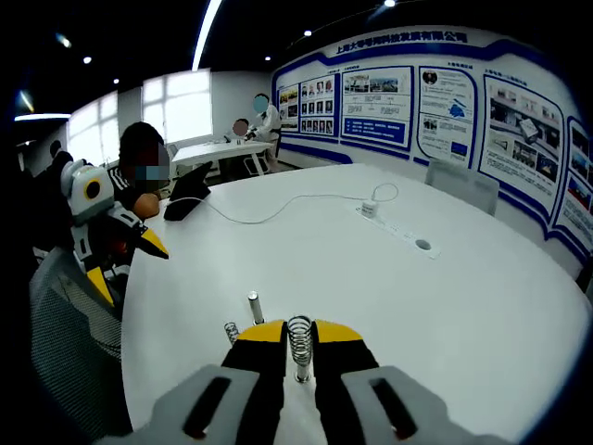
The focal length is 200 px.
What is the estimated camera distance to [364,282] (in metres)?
0.293

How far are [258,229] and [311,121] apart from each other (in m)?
3.321

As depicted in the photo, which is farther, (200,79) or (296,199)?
(200,79)

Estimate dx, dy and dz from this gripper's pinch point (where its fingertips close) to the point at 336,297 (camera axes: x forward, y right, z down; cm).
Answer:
(14.4, 5.0, 3.8)

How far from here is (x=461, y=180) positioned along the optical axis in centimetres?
69.9

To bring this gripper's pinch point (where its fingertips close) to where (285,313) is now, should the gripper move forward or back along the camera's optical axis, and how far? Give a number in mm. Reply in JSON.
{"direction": "forward", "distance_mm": 120}

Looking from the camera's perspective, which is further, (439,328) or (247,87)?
(247,87)

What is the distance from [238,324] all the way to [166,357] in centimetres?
11.5

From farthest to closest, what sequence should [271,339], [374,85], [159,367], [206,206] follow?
1. [374,85]
2. [206,206]
3. [159,367]
4. [271,339]

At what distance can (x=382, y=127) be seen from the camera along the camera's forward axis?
6.670 feet

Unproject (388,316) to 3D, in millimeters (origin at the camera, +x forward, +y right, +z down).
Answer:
(233, 124, 123)

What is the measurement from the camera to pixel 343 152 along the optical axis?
109.22 inches

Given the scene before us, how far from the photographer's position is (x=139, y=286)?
259mm

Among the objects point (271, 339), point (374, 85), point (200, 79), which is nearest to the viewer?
point (271, 339)

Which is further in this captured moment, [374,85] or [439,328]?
[374,85]

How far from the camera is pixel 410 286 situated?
27.9 centimetres

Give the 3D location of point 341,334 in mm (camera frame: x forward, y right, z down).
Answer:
(84, 20, 52)

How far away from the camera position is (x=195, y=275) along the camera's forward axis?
0.300m

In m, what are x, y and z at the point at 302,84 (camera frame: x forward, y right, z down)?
(2.956, 0.048, -2.705)

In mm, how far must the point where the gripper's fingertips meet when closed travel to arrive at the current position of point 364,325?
144

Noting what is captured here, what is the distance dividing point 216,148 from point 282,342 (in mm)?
2471

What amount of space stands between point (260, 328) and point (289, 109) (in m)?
4.307

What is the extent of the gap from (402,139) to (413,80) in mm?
759

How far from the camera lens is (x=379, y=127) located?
207.1 centimetres

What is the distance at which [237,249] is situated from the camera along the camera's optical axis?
36.9cm

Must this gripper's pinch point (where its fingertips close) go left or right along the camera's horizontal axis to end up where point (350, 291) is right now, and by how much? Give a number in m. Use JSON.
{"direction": "right", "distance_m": 0.073}

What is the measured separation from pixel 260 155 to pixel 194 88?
2.813m
